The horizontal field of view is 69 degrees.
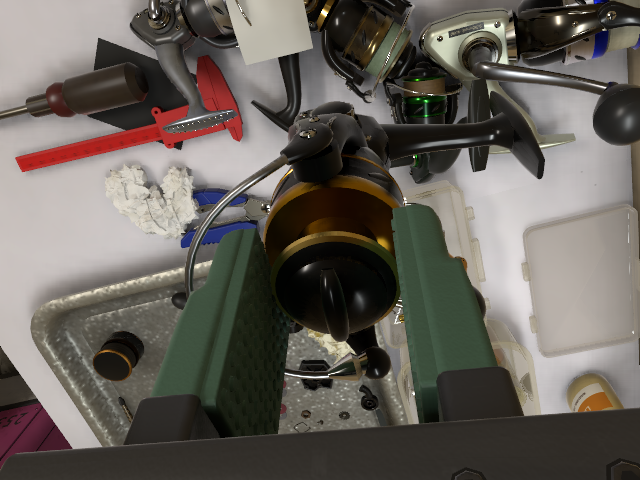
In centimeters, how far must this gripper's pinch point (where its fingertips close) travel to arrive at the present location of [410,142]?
7.5

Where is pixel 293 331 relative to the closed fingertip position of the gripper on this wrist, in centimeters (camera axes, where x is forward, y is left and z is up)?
(26.7, 2.7, -6.9)

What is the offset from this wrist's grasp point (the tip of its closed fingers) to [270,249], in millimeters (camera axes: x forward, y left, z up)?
(9, 19, 6)

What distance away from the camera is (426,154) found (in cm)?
32.3

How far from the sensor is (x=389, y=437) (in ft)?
0.21

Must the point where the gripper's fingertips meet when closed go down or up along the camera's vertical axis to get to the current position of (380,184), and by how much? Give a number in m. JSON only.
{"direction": "up", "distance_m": 0.025}

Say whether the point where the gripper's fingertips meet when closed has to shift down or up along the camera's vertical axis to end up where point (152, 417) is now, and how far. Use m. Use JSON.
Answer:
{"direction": "down", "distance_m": 0.022}

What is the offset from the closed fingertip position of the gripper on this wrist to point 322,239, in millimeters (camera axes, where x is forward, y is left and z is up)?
(-16, 4, 9)

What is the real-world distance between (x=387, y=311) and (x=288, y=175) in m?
0.05

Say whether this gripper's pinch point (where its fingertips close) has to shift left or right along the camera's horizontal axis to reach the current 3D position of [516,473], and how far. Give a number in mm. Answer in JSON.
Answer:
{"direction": "right", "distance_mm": 19}

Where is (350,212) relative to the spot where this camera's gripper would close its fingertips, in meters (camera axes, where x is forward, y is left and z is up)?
(-0.001, -0.004, 0.016)

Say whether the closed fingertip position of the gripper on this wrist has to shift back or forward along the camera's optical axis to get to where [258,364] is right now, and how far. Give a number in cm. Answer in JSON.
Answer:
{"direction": "back", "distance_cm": 2.5}

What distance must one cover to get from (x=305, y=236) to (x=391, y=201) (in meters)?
0.03

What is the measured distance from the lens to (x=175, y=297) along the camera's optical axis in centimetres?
40.2

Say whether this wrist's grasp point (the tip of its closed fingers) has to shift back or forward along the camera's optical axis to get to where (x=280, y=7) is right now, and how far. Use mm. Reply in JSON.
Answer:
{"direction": "forward", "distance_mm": 147}

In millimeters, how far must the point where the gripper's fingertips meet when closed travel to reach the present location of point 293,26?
210

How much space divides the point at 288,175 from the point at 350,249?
0.130ft

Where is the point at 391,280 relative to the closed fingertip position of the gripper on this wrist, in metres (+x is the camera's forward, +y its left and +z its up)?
(-0.010, -0.014, -0.002)

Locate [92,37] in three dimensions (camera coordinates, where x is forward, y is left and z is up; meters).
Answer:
(0.331, 0.162, 0.144)

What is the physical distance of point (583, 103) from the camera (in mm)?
330
